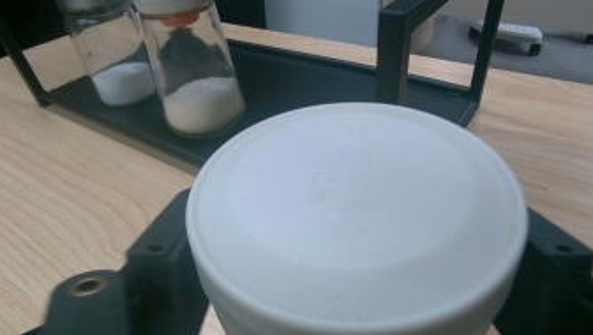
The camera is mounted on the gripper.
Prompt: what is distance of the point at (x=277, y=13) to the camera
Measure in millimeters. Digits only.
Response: 1872

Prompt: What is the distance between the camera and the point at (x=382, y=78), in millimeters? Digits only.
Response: 142

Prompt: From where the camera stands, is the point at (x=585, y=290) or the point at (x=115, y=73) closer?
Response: point at (x=585, y=290)

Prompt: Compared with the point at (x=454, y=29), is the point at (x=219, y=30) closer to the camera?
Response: Yep

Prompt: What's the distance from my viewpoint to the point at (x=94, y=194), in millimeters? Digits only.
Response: 272

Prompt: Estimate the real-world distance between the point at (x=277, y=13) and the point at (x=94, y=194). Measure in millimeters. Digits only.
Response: 1772

